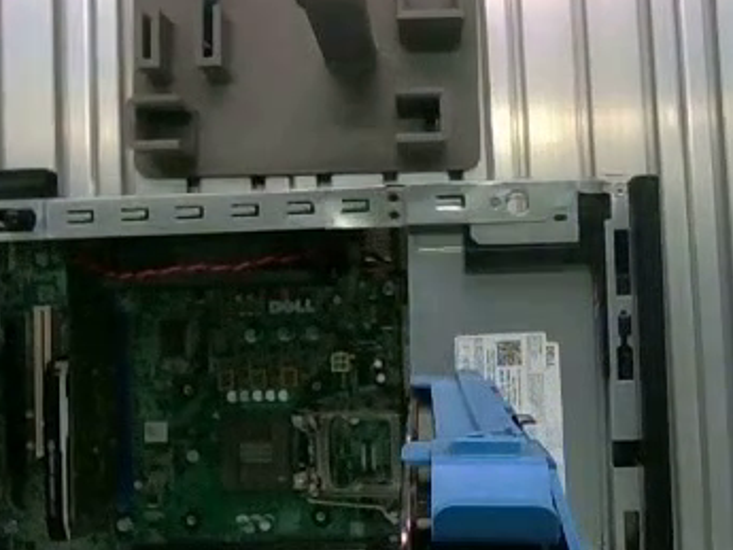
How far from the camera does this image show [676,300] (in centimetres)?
49.6

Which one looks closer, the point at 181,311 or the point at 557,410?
the point at 557,410

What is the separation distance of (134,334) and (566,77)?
298mm

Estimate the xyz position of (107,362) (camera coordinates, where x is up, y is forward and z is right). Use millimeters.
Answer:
(-48, 472, -141)

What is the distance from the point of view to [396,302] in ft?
1.60

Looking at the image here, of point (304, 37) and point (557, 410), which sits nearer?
point (557, 410)

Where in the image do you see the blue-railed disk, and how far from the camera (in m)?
[491, 540], 0.117 m

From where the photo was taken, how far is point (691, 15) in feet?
1.64

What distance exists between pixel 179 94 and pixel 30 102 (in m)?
0.10

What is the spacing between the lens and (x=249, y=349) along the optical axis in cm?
49.1

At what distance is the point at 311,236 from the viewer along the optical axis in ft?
1.16

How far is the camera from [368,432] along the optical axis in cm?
48.0

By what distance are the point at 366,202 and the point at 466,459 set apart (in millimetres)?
212

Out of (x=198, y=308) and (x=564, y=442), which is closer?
(x=564, y=442)

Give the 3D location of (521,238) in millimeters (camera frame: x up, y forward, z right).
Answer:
(14, 332, 62)

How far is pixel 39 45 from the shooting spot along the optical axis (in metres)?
0.53

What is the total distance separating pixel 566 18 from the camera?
0.51 m

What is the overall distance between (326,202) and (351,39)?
0.504ft
